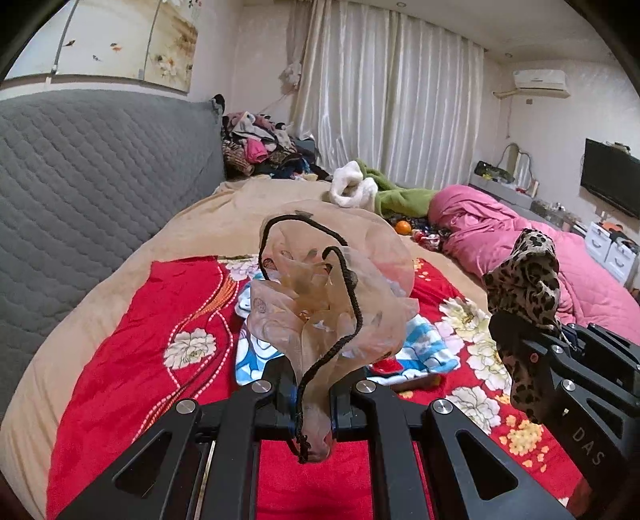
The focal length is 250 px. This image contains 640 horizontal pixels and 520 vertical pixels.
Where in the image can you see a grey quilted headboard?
(88, 180)

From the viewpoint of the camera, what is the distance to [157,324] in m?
0.374

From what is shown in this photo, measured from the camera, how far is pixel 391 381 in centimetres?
32.4

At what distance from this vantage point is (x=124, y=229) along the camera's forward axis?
0.621 m

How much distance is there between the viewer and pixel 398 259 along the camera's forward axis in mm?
104

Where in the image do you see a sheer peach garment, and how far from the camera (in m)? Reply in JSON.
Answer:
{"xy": [332, 292], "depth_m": 0.092}

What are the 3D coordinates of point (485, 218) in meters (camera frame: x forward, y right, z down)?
(0.769, 0.647, -0.215)

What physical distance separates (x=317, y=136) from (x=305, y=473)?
265.2cm

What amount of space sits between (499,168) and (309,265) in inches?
141.17

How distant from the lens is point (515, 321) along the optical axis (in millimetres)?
101

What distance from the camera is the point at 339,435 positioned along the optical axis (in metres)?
0.064

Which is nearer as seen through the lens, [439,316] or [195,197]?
[439,316]

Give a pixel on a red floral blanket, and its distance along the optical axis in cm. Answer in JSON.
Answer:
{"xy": [132, 360], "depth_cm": 30.1}

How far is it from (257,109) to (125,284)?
2.389 meters

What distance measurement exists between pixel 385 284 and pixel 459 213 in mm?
885

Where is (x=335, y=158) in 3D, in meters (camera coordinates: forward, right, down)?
(2.392, 0.201, -1.217)

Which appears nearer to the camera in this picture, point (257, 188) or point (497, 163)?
point (257, 188)

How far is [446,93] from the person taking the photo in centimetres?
200.0

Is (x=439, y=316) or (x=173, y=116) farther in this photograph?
(x=173, y=116)

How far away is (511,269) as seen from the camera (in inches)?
3.92
